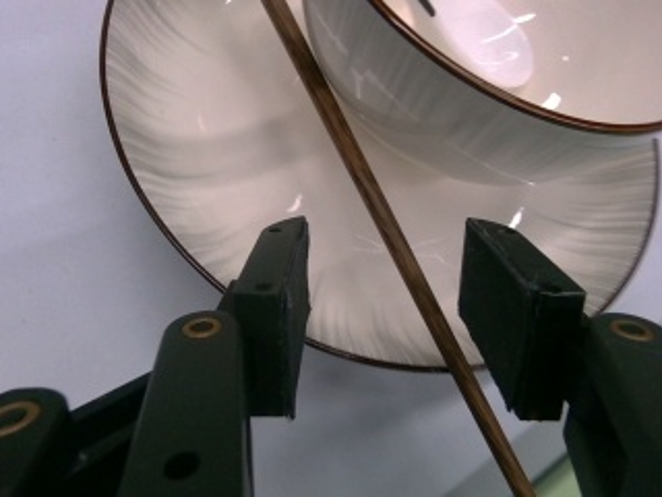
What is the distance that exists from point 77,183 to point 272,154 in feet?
0.200

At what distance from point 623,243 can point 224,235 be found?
12.8cm

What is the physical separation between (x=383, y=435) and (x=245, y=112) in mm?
115

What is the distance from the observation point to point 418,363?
0.116 meters

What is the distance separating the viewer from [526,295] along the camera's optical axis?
7.4 cm

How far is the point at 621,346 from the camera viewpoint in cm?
6.5

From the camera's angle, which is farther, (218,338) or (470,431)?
(470,431)

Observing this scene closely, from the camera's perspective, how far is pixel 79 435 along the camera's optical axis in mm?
62

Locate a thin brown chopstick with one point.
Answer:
[389,243]

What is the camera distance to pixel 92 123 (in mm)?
147

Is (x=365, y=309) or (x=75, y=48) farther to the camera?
(x=75, y=48)

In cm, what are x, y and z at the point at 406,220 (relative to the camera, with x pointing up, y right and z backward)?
(1.0, 2.6, -15.3)

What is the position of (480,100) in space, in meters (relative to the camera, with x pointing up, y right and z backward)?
(0.030, 0.031, -0.090)

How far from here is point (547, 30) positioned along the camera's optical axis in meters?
0.157

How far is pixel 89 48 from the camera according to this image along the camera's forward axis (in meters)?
0.155

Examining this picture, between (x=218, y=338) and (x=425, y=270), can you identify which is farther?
(x=425, y=270)

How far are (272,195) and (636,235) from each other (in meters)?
0.120

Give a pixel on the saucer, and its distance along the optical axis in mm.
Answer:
(191, 156), 142 mm

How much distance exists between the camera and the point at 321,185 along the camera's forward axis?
15.1 centimetres
